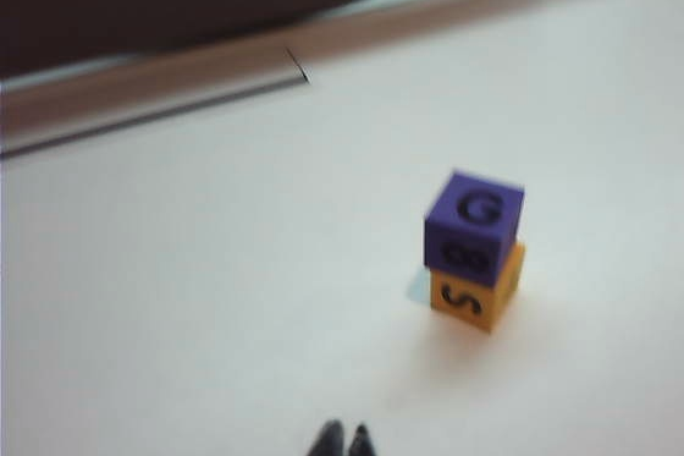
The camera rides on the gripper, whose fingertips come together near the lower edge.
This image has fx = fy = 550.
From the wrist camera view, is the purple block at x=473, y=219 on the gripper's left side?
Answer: Nope
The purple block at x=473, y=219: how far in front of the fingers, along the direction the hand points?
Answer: Roughly 23.7 centimetres ahead of the tips.
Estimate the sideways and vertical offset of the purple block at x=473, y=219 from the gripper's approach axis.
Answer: Shift 5.2 centimetres right and 8.4 centimetres down.
